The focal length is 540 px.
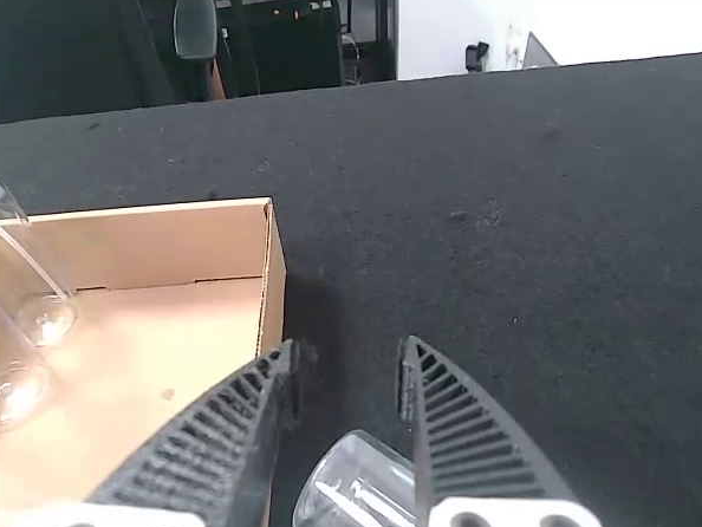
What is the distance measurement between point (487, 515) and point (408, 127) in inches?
13.28

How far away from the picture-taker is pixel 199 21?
0.965 metres

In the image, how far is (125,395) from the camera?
24.6cm

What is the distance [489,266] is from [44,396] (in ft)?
0.746

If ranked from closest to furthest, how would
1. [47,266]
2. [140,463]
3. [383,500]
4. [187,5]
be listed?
[140,463] < [383,500] < [47,266] < [187,5]

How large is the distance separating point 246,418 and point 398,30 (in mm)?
1795

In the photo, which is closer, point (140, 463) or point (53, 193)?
point (140, 463)

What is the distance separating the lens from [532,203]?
12.45 inches

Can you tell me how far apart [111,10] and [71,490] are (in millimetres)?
631

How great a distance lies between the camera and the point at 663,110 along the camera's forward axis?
371 mm

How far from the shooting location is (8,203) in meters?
0.231

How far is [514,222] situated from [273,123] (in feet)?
0.655

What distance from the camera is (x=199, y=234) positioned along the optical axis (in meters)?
0.267

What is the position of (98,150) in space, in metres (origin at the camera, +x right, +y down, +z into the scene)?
(-0.190, -0.085, 0.400)

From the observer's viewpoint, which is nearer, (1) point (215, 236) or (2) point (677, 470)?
(2) point (677, 470)

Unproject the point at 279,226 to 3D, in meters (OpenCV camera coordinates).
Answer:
(-0.043, -0.022, 0.322)

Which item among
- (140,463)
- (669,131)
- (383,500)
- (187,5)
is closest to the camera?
(140,463)

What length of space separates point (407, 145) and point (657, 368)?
206mm

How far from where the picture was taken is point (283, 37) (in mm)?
1538

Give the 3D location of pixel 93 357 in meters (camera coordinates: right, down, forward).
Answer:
(-0.127, 0.046, 0.262)

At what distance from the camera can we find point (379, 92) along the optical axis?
0.423 metres

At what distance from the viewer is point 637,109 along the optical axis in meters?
0.375
